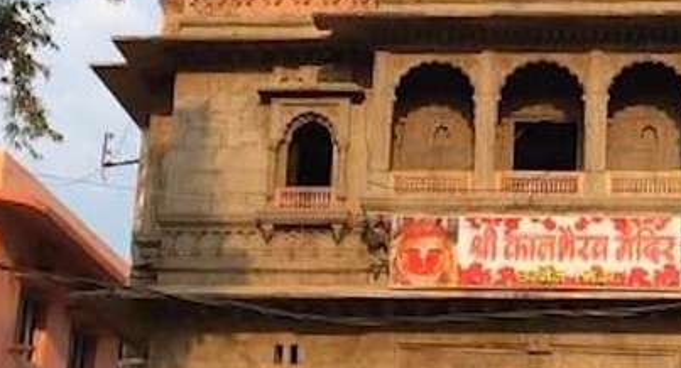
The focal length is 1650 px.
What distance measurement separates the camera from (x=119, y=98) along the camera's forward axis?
68.4ft

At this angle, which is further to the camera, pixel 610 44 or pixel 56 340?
pixel 56 340

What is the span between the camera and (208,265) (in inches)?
729

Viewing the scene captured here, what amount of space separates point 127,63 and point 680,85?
653cm

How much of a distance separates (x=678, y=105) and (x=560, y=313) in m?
3.06

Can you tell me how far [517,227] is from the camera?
693 inches

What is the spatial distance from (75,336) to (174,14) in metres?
8.85

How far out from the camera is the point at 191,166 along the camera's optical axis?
19139mm

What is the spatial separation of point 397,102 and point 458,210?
1897mm

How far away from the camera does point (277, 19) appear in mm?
19413

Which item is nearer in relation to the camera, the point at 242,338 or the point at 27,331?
the point at 242,338

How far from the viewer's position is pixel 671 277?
17.2m

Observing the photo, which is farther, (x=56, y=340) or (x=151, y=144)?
(x=56, y=340)

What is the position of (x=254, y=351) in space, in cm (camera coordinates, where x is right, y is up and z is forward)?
(-95, -186, 1833)

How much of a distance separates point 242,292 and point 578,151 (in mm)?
4257

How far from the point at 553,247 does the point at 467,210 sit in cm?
106

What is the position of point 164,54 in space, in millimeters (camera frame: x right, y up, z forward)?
(-2038, 1505, 19600)

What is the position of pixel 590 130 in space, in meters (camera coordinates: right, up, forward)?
(2.75, 0.59, 18.05)

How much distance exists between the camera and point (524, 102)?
19.2m

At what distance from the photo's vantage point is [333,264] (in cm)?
1821

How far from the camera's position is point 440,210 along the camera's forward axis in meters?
18.0
